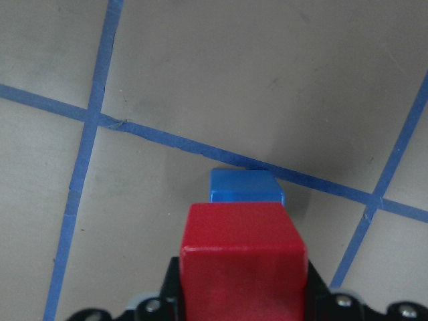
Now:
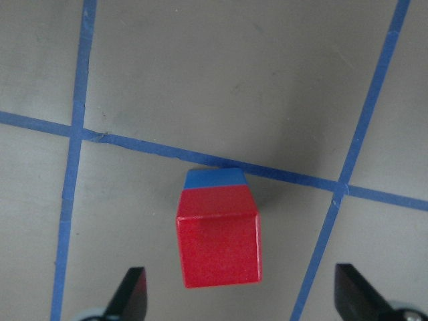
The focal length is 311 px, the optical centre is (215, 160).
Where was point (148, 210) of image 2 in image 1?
[163, 210]
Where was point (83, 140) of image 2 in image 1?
[99, 127]
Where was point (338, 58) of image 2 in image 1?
[387, 59]
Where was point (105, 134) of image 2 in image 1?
[125, 121]
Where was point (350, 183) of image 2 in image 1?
[385, 197]
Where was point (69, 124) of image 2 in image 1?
[86, 107]
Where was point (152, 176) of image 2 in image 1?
[171, 173]
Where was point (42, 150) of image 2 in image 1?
[52, 134]
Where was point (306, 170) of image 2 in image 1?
[340, 179]
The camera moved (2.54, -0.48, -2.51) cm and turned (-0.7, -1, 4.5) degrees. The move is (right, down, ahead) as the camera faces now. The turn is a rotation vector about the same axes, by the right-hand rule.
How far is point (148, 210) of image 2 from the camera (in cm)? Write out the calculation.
Same point in image 1: (163, 210)
Lens distortion: small
Corrected for the turn = (163, 210) rotated by (0.7, 1, -4.5) degrees = (173, 210)
Parallax in x = 173 - 148 = 25 px
Pixels from centre = 173 - 215 = -42 px
Depth = (focal length × move right - pixels from centre × move ahead) / parallax = (311 × 2.54 - (-42) × (-2.51)) / 25 = (789.94 - 105.42) / 25 = 684.52 / 25 = 27.4 cm
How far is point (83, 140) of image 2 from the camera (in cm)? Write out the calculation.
Same point in image 1: (99, 127)
Lens distortion: small
Corrected for the turn = (99, 127) rotated by (0.7, 1, -4.5) degrees = (103, 132)
Parallax in x = 103 - 83 = 20 px
Pixels from centre = 103 - 215 = -112 px
Depth = (focal length × move right - pixels from centre × move ahead) / parallax = (311 × 2.54 - (-112) × (-2.51)) / 20 = (789.94 - 281.12) / 20 = 508.82 / 20 = 25.4 cm
